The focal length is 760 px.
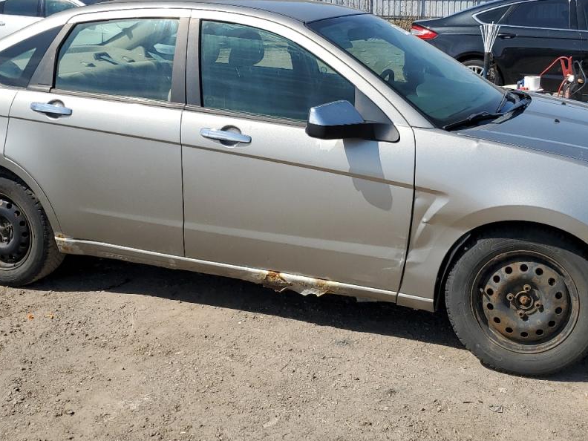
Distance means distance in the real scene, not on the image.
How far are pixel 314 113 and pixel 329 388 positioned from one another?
4.22 feet

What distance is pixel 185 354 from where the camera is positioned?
13.1 feet

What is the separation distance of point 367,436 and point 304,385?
50cm

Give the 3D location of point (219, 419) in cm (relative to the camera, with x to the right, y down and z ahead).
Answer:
(-32, 86, 340)

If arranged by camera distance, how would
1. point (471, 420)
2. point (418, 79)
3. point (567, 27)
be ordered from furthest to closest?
point (567, 27), point (418, 79), point (471, 420)

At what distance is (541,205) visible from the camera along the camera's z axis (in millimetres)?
3325

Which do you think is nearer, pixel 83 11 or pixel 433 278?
pixel 433 278

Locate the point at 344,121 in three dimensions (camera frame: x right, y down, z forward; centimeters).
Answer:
(24, -47, 355)

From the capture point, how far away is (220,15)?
4.08 meters

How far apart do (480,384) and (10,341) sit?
245 centimetres

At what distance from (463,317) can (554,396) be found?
0.54m

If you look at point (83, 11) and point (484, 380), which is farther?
point (83, 11)

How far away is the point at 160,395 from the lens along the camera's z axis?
3610 mm

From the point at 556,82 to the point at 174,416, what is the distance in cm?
746

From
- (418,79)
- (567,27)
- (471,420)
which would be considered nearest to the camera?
(471,420)

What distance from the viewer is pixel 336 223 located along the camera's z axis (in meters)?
3.75

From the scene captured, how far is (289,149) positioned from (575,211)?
1.37 metres

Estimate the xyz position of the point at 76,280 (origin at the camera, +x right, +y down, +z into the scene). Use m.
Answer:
(-1.37, 0.37, 4.96)

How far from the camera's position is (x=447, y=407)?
343cm

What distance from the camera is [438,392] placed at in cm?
355

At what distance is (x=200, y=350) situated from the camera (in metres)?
4.02

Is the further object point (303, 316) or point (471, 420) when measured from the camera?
point (303, 316)

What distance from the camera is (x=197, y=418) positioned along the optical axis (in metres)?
3.42
